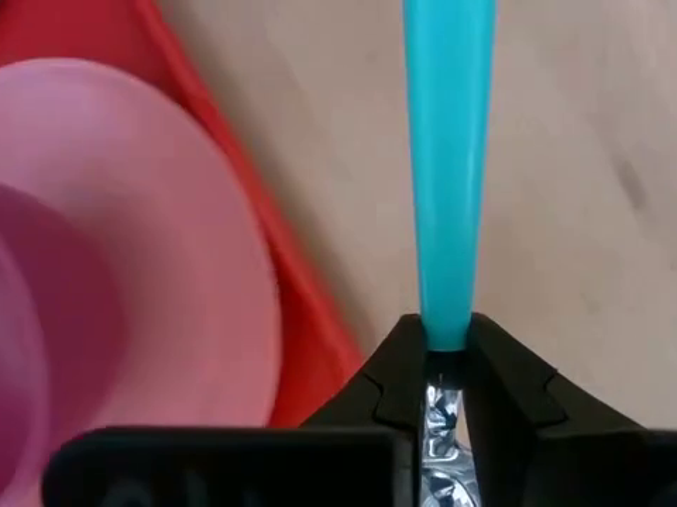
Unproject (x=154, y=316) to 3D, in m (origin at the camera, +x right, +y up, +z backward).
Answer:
(-0.092, -0.032, -0.239)

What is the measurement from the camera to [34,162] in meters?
0.243

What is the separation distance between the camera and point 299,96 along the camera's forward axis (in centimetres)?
21.0

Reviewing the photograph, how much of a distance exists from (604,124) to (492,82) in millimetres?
46

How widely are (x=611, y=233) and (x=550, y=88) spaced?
6.2 centimetres

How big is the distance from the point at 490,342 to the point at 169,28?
0.222 meters

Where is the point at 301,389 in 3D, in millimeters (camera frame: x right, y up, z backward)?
(-17, -64, -215)

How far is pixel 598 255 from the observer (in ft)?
0.559

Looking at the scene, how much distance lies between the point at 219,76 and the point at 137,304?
120 mm

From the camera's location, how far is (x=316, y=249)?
0.212 metres

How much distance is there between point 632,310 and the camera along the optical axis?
0.550 ft

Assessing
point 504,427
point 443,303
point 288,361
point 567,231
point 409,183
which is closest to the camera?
point 504,427

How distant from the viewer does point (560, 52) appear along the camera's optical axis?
170 millimetres

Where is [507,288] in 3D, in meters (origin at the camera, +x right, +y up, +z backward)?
(0.070, -0.014, -0.184)

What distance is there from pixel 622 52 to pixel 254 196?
0.155 metres

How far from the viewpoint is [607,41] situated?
0.163m

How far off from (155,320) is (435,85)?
0.212 m

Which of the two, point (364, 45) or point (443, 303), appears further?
point (364, 45)

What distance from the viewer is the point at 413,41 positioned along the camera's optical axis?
62 millimetres

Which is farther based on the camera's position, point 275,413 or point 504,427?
point 275,413

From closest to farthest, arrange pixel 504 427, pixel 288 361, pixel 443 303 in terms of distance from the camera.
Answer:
1. pixel 504 427
2. pixel 443 303
3. pixel 288 361

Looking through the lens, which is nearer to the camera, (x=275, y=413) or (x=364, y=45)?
(x=364, y=45)

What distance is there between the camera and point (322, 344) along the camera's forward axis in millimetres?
205
